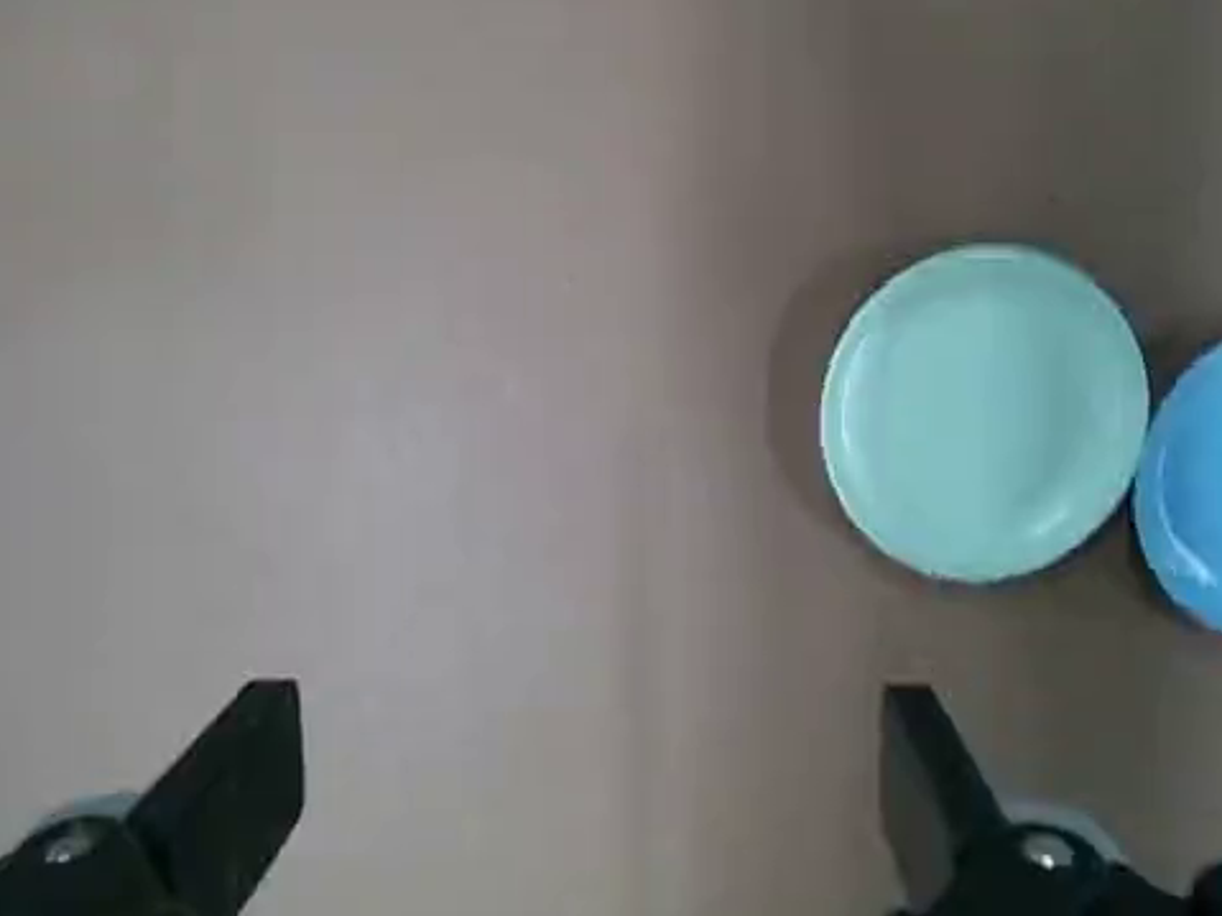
Measure the width of the green plate near 988,389 from the image. -> Around 19.4 cm
Say the depth of the green plate near 988,389. -> Around 59.7 cm
